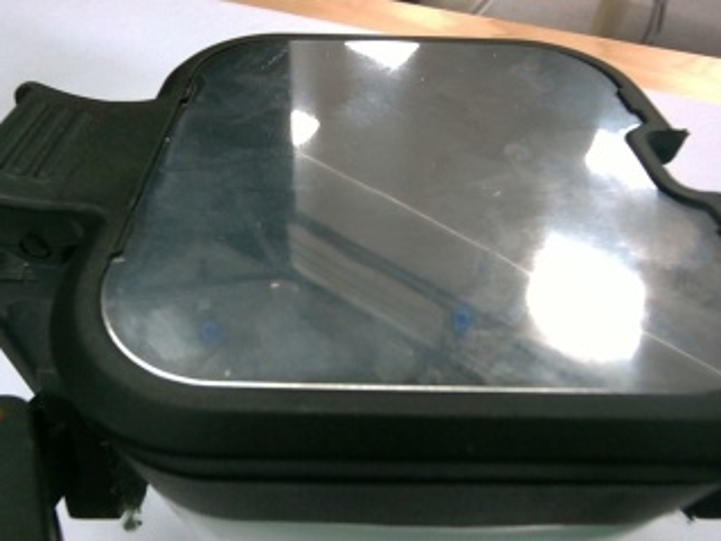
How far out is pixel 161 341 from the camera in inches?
2.44

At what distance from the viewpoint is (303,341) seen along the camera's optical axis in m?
0.062

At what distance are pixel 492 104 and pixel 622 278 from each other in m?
0.044

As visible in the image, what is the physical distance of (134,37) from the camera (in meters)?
0.356

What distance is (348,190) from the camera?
0.263 ft

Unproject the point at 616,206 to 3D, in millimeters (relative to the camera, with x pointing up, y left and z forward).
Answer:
(10, -41, 80)

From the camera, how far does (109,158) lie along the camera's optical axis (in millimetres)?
83

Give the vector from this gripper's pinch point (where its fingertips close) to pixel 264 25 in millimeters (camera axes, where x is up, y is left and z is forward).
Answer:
(184, 75, 239)

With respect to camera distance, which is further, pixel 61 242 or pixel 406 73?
pixel 406 73

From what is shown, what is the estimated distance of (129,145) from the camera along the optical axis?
0.281ft

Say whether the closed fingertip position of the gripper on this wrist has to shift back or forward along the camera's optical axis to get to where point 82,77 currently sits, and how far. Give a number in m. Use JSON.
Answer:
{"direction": "forward", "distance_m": 0.211}

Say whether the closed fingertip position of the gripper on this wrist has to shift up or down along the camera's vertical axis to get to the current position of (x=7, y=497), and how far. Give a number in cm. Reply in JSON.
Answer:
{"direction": "down", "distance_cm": 2.0}

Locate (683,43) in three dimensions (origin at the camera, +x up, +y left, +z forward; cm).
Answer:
(62.4, -89.0, 136.5)

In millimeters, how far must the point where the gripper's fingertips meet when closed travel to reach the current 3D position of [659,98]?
244

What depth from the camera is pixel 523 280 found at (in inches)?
2.74

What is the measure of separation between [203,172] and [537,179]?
0.056 meters

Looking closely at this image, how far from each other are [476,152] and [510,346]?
0.039m

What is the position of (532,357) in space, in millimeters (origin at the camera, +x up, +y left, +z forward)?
(-11, -22, 62)

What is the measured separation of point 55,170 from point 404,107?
0.209ft

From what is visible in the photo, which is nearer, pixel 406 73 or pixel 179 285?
pixel 179 285

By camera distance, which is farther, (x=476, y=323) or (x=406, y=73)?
(x=406, y=73)

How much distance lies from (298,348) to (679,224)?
6.2cm

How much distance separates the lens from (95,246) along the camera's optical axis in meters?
0.071

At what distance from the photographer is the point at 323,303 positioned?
6.6 cm

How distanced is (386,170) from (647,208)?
0.043 m
